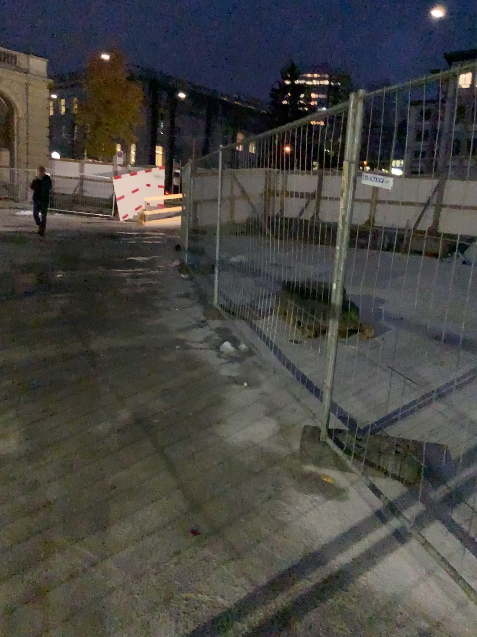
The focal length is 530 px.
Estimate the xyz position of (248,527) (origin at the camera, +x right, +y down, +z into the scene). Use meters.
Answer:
(0.05, 0.98, 2.39)

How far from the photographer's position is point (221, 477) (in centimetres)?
278

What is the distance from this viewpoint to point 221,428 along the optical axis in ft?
11.0

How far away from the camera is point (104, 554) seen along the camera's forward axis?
7.08 feet

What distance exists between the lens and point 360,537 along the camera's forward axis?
7.71 feet

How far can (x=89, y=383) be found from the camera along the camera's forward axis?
3957 millimetres

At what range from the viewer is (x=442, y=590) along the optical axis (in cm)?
205

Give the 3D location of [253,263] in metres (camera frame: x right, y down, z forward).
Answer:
(0.14, -0.43, 4.82)

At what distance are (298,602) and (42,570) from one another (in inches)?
39.3

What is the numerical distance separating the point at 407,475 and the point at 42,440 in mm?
2060

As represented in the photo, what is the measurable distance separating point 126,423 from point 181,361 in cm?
124

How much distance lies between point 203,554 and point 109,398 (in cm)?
174

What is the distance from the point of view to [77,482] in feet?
8.71

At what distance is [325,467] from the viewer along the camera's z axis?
292cm

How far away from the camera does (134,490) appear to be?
2.62m

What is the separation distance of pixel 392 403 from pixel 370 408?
198mm

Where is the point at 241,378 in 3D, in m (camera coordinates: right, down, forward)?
(0.03, 0.53, 4.23)

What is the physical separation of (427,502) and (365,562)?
1.86 ft
